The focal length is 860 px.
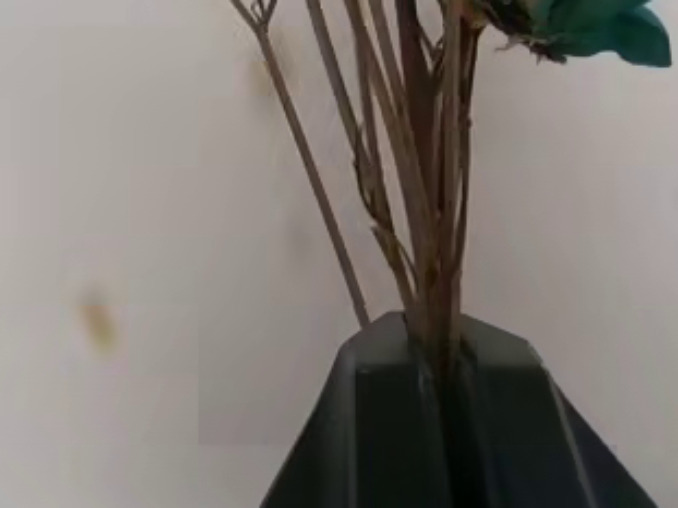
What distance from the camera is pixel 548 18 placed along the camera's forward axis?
10.3cm

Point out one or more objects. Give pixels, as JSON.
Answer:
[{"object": "yellow bouquet", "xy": [430, 75]}]

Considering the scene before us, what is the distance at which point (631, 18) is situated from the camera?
0.105m

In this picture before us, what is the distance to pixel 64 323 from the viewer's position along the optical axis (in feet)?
0.602

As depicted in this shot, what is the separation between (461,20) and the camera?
0.334 feet

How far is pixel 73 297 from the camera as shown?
18.6 cm

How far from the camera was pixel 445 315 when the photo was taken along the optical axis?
0.295 feet

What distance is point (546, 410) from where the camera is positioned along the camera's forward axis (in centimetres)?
7.5

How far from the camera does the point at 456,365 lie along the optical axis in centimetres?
8.2
